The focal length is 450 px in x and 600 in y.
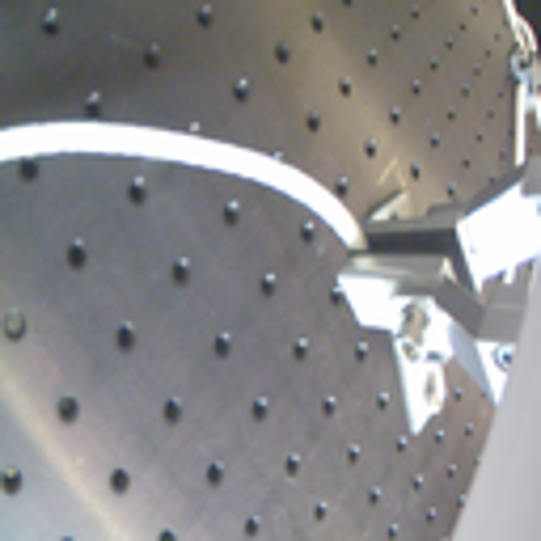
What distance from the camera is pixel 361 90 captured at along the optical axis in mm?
194

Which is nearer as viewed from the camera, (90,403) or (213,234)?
(90,403)

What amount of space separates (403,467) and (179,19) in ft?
0.59

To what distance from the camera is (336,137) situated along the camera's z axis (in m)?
0.18

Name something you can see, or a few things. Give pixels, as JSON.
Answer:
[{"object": "cable", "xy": [171, 150]}]

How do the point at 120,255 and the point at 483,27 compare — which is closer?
the point at 120,255

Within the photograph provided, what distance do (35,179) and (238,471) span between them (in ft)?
0.33

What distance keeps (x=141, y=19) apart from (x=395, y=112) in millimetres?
128

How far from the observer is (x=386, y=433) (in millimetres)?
201

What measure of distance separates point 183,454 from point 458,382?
0.17m

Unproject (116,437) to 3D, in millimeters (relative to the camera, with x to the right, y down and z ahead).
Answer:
(-47, 38, 130)

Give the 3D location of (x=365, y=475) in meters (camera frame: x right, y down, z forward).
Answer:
(0.044, 0.069, 0.193)

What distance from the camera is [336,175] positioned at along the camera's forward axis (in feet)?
0.60

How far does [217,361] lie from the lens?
15.1cm

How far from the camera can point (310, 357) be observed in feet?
0.57

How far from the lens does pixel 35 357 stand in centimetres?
11.7

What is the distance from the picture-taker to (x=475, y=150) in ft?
0.83
